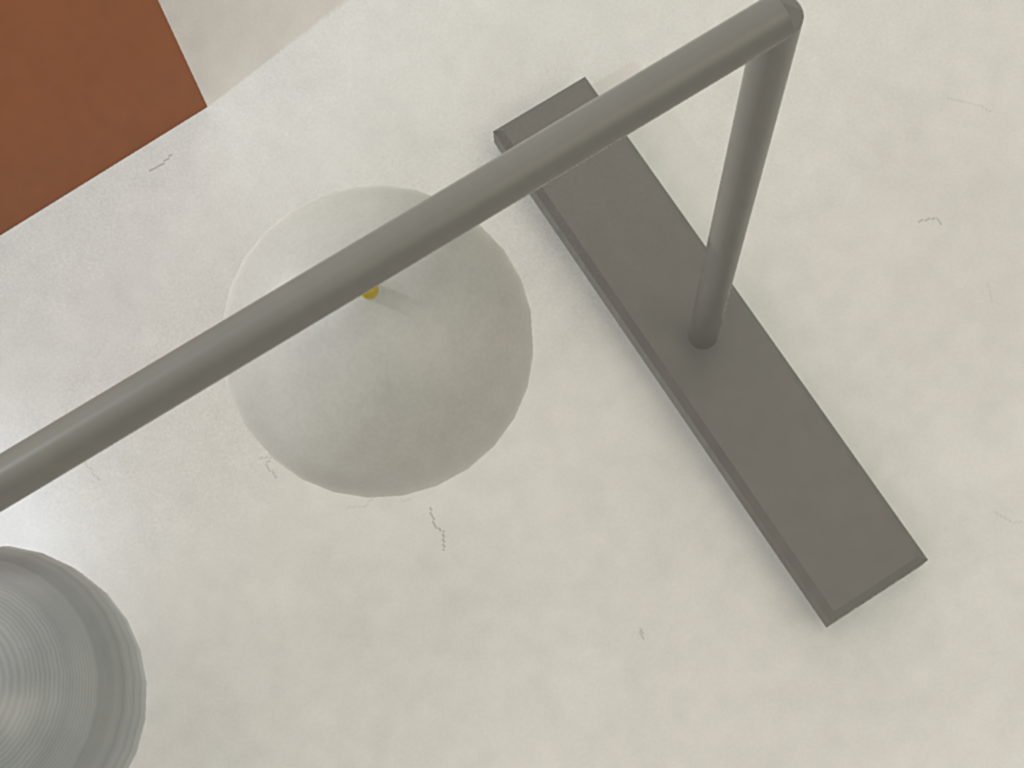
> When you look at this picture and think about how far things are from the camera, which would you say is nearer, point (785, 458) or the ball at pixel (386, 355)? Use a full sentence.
For point (785, 458) versus the ball at pixel (386, 355), closer to the camera is the ball at pixel (386, 355).
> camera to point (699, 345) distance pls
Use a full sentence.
In this image, the depth of point (699, 345) is roughly 18.1 inches.
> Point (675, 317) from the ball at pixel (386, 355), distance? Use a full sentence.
As the crow flies, point (675, 317) to the ball at pixel (386, 355) is 7.2 inches.
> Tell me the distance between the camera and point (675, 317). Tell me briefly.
The depth of point (675, 317) is 18.3 inches.
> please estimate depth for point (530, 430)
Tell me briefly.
The range from the camera to point (530, 430) is 18.5 inches.
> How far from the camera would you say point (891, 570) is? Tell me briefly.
Measured from the camera, point (891, 570) is 17.5 inches away.
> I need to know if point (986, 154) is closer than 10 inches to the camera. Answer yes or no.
No.
